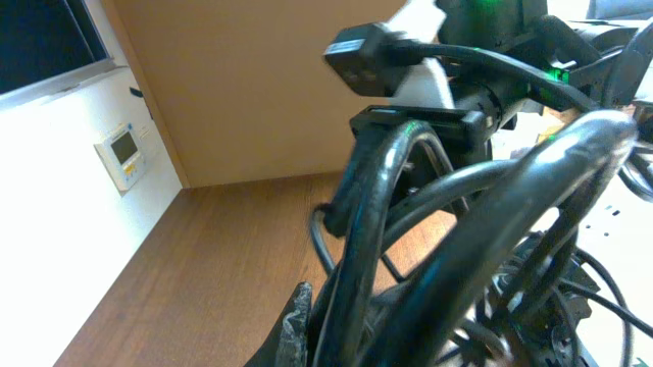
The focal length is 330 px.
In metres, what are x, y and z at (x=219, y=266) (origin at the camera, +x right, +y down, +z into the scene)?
(-0.228, 0.175, 0.701)

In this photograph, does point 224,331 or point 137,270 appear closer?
point 224,331

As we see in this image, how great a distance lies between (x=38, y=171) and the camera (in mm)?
563

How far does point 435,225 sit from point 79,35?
0.93 m

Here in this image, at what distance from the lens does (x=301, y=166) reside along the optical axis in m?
0.98

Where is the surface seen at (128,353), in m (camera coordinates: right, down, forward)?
(-0.335, 0.284, 0.551)

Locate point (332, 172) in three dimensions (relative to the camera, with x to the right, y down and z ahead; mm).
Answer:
(14, -34, 973)

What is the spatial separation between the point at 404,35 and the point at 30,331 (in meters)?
0.69

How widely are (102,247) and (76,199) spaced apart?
0.380ft

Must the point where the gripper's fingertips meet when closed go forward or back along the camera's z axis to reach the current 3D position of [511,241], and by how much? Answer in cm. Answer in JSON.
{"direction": "back", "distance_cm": 3.8}

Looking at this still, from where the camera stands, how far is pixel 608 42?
0.797ft

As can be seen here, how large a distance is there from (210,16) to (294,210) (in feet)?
1.65

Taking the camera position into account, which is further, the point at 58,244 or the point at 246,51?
the point at 246,51

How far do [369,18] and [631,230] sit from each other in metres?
0.64

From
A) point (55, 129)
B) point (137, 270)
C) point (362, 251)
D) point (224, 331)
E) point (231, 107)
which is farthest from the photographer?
point (231, 107)

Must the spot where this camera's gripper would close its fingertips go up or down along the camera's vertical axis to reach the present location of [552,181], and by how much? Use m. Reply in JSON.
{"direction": "up", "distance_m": 0.034}

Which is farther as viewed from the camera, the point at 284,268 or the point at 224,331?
the point at 284,268

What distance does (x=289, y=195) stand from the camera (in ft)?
2.96

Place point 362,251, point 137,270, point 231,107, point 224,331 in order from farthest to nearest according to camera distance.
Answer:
point 231,107, point 137,270, point 224,331, point 362,251

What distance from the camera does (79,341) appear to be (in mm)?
585

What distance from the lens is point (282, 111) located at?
0.89 metres

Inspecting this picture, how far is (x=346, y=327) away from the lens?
67 millimetres

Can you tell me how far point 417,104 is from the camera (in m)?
0.22

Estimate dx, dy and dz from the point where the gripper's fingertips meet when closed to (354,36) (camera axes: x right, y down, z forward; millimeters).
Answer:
(18, -124, 106)

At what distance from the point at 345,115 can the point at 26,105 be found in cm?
65.9

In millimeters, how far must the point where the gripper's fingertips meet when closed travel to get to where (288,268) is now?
592

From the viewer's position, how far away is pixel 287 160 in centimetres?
97.1
